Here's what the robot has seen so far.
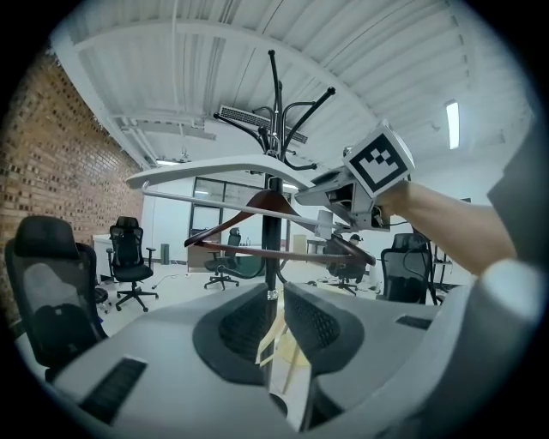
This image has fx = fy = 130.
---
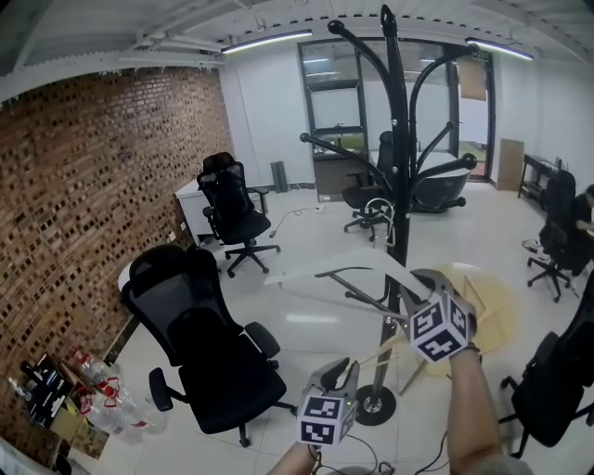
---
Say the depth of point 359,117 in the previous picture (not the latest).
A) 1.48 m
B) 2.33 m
B
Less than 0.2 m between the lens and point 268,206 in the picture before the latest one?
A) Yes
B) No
B
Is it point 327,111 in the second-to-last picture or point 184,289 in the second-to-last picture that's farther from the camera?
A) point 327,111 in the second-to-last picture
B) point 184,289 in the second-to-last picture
B
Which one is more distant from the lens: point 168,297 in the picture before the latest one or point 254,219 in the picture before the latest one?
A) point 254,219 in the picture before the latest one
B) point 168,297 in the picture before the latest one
A
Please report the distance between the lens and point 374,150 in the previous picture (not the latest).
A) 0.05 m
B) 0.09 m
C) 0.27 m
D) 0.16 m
D
